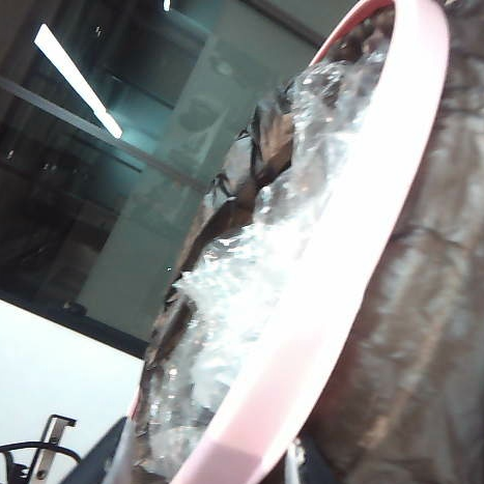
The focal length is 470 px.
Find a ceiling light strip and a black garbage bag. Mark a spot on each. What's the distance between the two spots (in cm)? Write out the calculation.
Ceiling light strip: pixel (76, 79), depth ≈ 272.7 cm
Black garbage bag: pixel (463, 301), depth ≈ 10.4 cm
Difference across the image ≈ 144.5 cm
Depth difference = 272.7 - 10.4 = 262.3 cm
Distance = √(difference across the image² + depth difference²) = √(144.5² + 262.3²) = 299.5 cm
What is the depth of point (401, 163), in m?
0.102
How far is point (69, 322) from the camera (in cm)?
105.2
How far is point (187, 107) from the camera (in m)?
2.766
